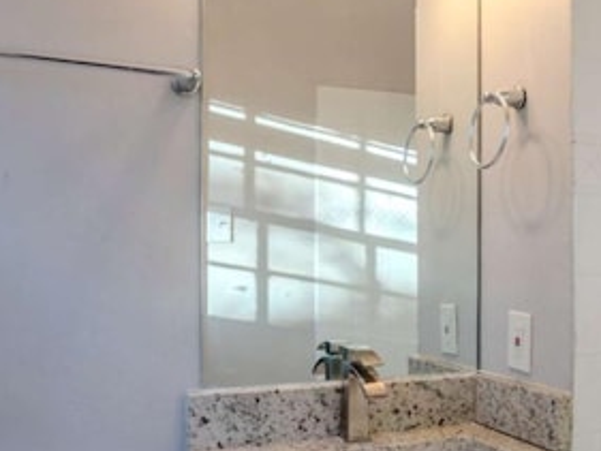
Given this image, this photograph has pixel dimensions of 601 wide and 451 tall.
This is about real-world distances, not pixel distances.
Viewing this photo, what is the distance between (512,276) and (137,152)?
0.83 metres

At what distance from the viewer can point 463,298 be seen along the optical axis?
1.60 meters

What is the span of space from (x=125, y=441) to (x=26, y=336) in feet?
0.90

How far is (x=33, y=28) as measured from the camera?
138 cm

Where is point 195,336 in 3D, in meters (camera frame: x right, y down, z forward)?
(-0.21, 0.23, 1.43)

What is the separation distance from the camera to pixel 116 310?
1.39 m

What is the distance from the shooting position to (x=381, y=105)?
1.63 metres

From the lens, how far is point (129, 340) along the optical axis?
139 cm

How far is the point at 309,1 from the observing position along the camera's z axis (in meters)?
1.57

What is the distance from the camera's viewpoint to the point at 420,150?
5.47 ft

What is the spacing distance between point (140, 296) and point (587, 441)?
940mm

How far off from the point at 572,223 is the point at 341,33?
71cm

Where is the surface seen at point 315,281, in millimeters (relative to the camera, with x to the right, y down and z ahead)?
(39, 128, 1528)

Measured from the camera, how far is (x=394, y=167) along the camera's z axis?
5.37 ft

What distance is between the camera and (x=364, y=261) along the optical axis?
1.58 meters

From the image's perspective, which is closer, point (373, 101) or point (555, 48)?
point (555, 48)

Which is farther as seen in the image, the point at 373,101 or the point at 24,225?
the point at 373,101

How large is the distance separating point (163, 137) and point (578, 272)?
0.88 meters

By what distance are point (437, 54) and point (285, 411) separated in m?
0.93

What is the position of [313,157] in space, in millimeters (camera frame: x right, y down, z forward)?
(36, -153, 1543)
